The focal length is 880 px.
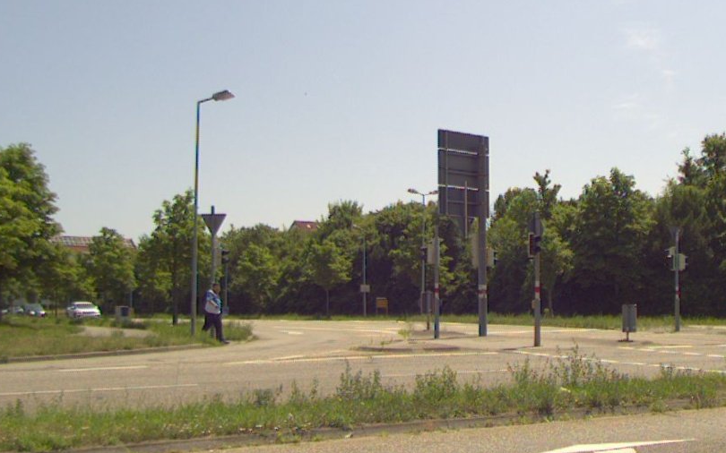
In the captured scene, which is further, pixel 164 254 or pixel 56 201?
pixel 164 254

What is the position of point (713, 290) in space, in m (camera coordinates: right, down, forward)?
(23.52, 4.08, 57.41)

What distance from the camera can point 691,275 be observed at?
193 feet

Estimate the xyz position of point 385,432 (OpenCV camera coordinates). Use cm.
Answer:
(24, 199, 878)

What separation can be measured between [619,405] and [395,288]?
225ft

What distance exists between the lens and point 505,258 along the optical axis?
2691 inches

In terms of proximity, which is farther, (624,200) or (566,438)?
(624,200)

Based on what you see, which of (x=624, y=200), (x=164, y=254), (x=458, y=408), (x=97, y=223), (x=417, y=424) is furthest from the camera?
(x=624, y=200)

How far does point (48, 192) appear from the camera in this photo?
131 ft

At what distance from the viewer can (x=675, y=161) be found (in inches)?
2632

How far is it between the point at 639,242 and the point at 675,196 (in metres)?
3.95

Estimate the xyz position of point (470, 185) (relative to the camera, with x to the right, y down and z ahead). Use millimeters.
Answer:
(3717, -1338, 30105)

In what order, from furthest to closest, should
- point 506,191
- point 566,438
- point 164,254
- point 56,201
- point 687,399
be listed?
point 506,191, point 164,254, point 56,201, point 687,399, point 566,438

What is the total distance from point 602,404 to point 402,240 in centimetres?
5626

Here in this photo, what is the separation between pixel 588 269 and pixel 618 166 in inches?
300

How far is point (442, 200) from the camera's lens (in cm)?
2947

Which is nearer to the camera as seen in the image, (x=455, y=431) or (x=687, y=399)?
(x=455, y=431)

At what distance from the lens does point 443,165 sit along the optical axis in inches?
1172

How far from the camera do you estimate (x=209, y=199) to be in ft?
96.1

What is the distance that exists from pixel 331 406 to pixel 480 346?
458 inches

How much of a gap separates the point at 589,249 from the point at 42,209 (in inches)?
1416

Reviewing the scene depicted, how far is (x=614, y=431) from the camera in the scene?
8.66 metres

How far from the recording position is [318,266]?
75529mm
